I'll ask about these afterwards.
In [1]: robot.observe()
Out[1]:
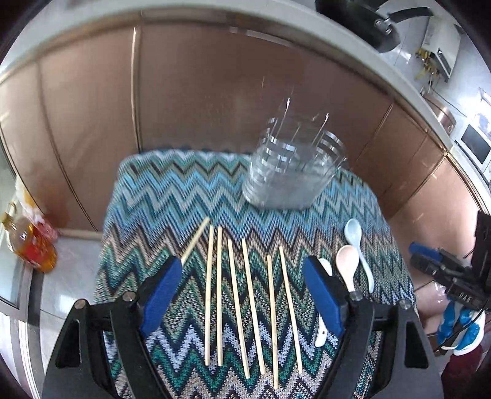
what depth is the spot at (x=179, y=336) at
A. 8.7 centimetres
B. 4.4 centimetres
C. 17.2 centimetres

C

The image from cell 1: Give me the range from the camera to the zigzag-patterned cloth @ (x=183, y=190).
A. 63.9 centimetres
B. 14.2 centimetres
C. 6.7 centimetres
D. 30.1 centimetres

D

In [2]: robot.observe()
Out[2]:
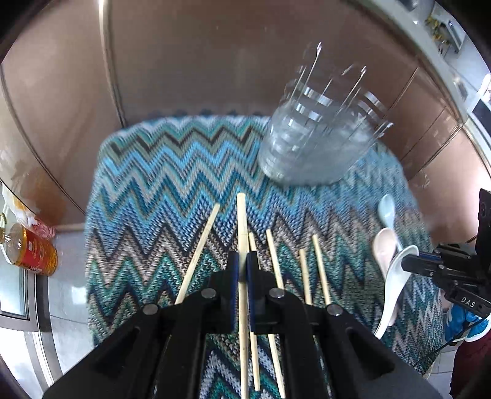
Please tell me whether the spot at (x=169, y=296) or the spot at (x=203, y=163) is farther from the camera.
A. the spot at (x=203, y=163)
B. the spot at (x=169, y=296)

A

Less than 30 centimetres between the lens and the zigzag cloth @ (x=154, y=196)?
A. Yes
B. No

A

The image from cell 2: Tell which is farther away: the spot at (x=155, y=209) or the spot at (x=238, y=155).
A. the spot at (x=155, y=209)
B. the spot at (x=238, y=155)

B

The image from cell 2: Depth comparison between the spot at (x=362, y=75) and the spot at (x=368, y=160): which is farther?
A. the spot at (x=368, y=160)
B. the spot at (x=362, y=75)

A

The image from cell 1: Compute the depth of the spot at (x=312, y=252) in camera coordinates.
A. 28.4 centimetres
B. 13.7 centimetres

A

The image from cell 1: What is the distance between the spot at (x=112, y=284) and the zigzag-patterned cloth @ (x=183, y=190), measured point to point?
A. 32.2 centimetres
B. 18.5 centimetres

B

